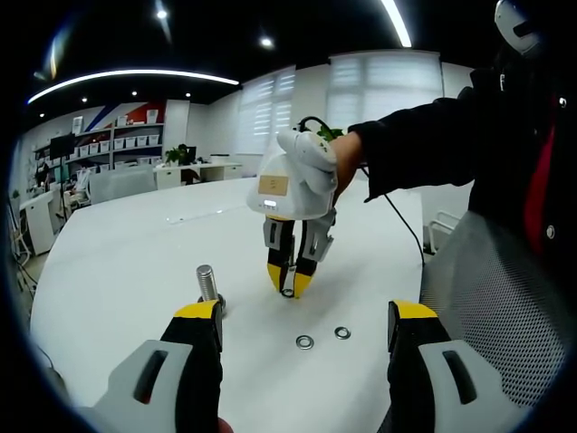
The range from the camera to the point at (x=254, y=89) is 337.1 centimetres.
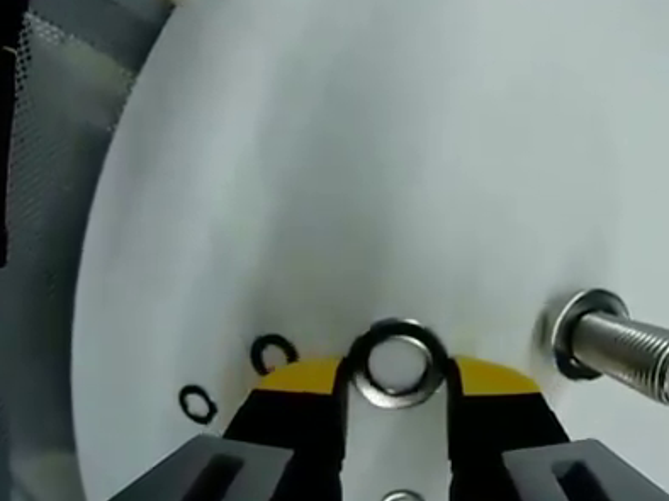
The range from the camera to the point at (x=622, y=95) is 11.2 centimetres.
